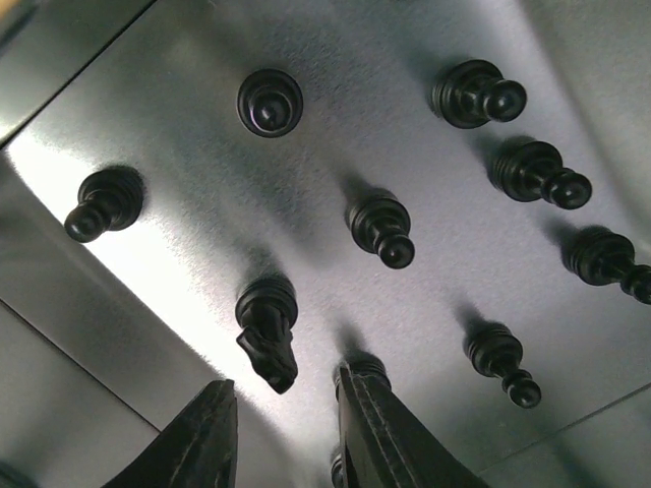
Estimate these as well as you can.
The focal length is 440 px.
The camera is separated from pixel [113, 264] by 12 cm.
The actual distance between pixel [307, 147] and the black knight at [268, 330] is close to 5 cm.
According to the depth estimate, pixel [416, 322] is 14 cm from the camera.
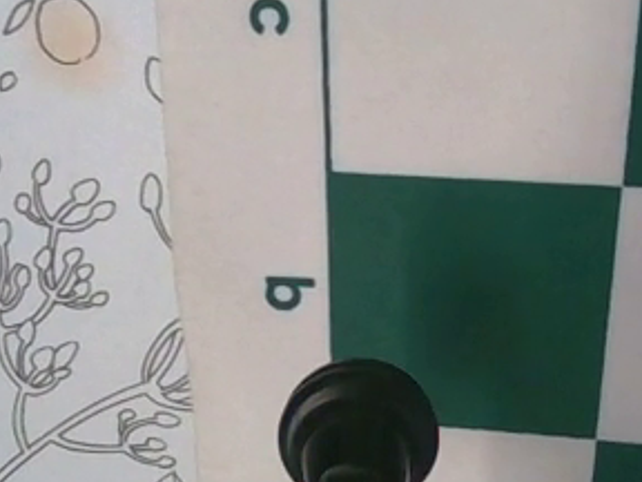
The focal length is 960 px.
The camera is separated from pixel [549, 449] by 13 cm.
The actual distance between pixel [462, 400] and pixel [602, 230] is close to 3 cm.
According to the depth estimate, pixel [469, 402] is 13 cm from the camera.
